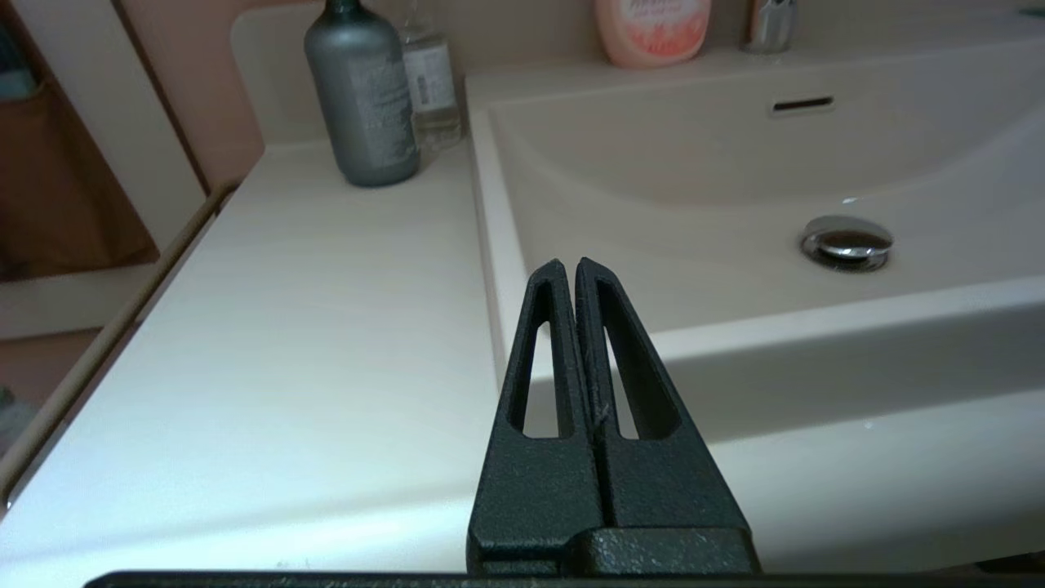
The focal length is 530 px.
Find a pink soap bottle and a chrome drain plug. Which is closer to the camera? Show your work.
Pink soap bottle: pixel (655, 29), depth ≈ 48.7 cm
Chrome drain plug: pixel (847, 243), depth ≈ 43.8 cm
Compare the depths: 43.8 < 48.7
Answer: chrome drain plug
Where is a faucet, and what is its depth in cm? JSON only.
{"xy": [763, 43], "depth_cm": 51.7}
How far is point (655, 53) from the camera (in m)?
0.501
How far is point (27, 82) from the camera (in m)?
0.487
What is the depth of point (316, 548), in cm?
21.0
